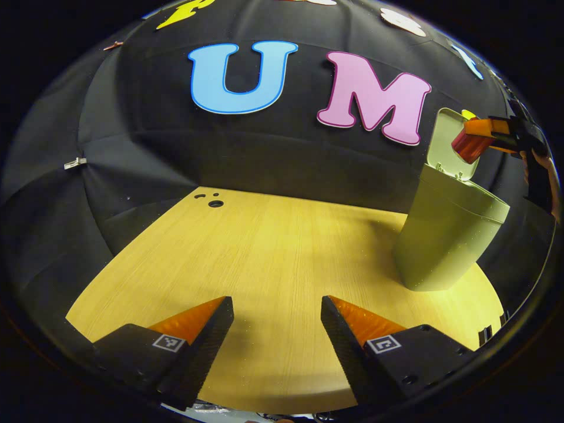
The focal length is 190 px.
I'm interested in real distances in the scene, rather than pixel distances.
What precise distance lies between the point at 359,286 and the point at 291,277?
0.497 ft

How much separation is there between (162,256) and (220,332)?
35.0 cm

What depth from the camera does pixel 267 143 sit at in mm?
565

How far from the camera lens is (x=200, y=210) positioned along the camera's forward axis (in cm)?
58.6

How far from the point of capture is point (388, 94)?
393 mm

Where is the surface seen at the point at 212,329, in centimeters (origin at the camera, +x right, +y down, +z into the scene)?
(-4.3, 8.4, 9.0)

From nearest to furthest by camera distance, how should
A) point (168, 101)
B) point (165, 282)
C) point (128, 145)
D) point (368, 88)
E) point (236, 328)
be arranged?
point (236, 328) → point (165, 282) → point (368, 88) → point (168, 101) → point (128, 145)

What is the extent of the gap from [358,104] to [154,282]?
72.2 centimetres

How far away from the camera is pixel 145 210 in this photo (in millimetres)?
658

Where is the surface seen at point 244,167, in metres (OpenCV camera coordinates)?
(-0.132, -0.177, 0.633)

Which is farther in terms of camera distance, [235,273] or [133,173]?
[133,173]

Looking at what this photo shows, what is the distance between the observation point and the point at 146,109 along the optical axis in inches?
18.22

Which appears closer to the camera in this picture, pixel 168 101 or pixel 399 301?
pixel 399 301

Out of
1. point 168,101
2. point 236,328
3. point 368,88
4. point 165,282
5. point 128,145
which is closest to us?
point 236,328

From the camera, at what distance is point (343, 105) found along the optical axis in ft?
1.470

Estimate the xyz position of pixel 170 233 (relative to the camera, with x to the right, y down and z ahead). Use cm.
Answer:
(-30.6, 6.7, 44.9)

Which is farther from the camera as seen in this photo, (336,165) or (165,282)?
(336,165)

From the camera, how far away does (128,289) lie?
250mm

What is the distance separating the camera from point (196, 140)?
1.864 feet

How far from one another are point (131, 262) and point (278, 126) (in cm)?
58.2

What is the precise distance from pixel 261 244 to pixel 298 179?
30.5 centimetres

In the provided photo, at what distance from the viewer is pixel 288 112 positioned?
0.491 meters

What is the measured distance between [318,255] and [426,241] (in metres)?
0.260
